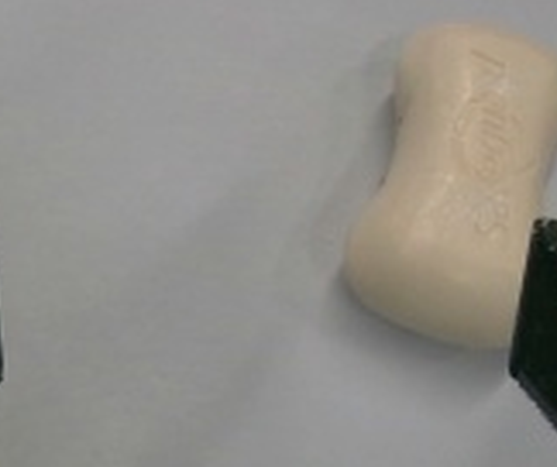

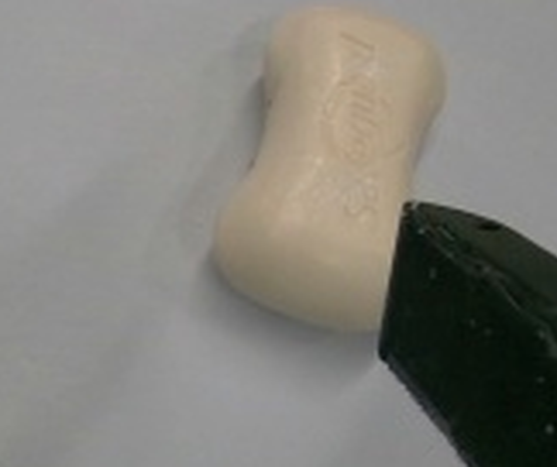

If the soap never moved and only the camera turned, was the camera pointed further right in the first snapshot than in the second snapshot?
no
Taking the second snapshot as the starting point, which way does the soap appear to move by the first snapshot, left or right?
right
